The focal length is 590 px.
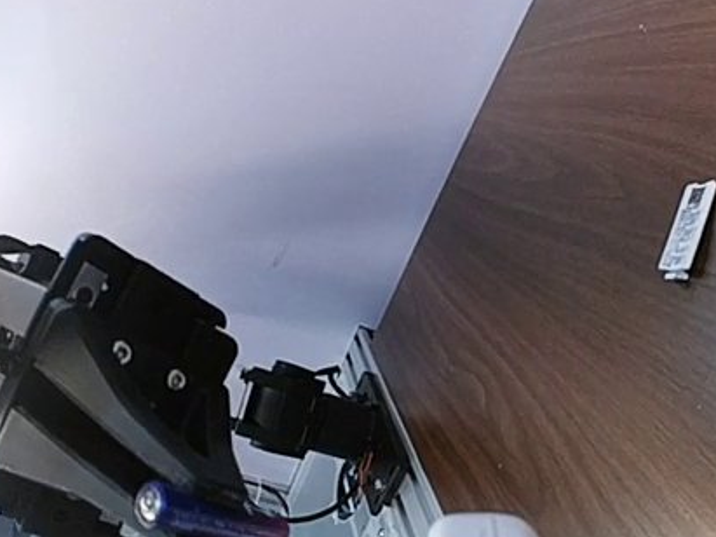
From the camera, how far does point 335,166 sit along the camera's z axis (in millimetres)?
723

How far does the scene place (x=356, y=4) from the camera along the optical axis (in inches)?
26.68

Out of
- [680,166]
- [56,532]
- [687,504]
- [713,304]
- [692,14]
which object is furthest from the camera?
[692,14]

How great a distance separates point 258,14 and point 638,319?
22.34 inches

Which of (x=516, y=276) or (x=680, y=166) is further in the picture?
(x=516, y=276)

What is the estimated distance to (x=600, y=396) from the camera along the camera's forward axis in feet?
1.027

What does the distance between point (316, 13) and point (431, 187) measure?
262 mm

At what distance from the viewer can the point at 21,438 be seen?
0.146 meters

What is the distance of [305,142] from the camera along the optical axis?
2.335 ft

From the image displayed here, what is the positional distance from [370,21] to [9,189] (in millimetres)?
504

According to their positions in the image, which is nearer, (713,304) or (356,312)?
(713,304)

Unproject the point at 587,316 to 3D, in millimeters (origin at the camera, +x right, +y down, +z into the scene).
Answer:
(145, 29, 353)

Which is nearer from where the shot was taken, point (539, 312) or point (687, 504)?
point (687, 504)

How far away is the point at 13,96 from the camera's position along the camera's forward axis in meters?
0.652

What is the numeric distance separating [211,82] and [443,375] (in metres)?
0.441

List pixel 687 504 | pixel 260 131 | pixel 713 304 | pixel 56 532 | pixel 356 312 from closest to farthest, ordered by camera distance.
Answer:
pixel 56 532, pixel 687 504, pixel 713 304, pixel 260 131, pixel 356 312

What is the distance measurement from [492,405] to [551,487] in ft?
0.348

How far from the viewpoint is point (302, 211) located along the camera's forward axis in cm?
73.5

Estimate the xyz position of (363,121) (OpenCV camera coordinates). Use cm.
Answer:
(0.4, -18.0, 71.1)

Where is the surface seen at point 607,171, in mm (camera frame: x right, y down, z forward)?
(173, -70, 387)

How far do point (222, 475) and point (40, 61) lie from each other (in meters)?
0.702

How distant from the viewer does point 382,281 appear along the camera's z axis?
771 mm

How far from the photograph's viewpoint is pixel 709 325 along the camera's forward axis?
253 mm
